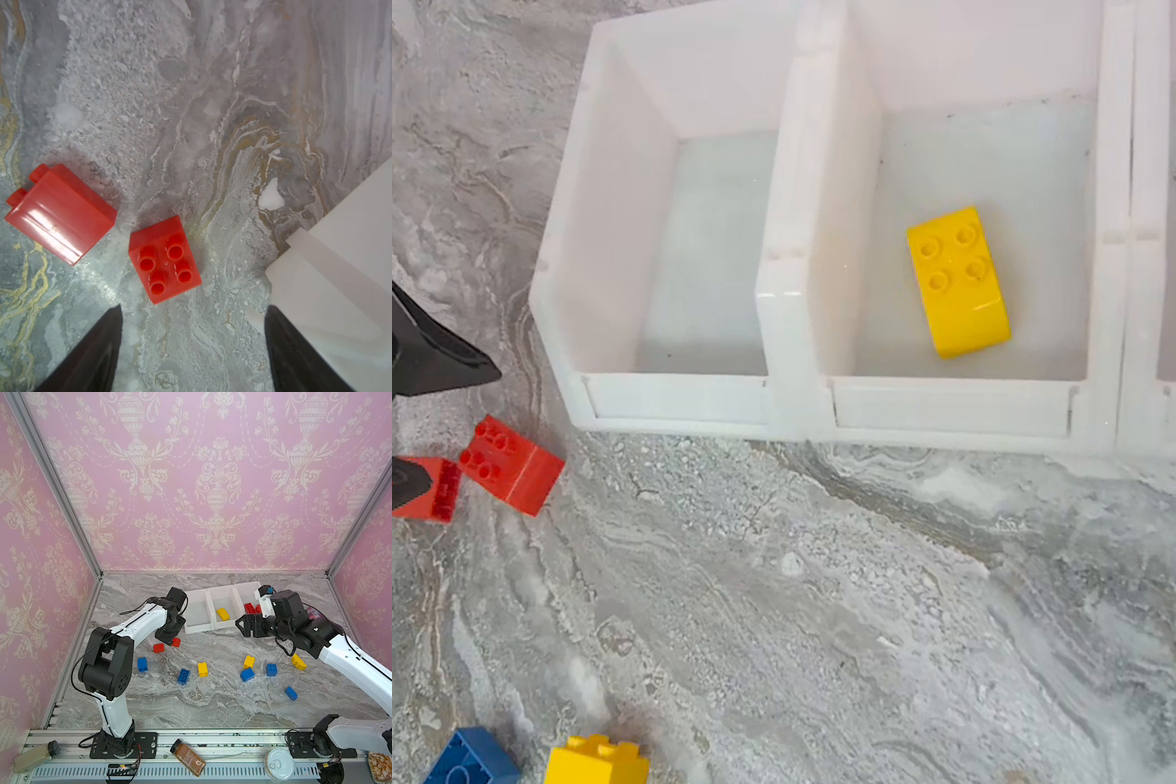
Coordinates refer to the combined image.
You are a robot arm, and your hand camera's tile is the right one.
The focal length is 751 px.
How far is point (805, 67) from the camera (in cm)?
31.3
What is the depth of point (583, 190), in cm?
34.9
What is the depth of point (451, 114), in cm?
51.8
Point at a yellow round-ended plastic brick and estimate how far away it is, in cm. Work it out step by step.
Pixel: (958, 281)
Endpoints: (941, 216), (976, 351)
Span in the image = √((976 - 941)² + (351 - 216)²) = 139 px
Actual span ≈ 5.9 cm
Depth = focal length × actual span / span in the image = 751 × 5.9 / 139 = 31.9 cm
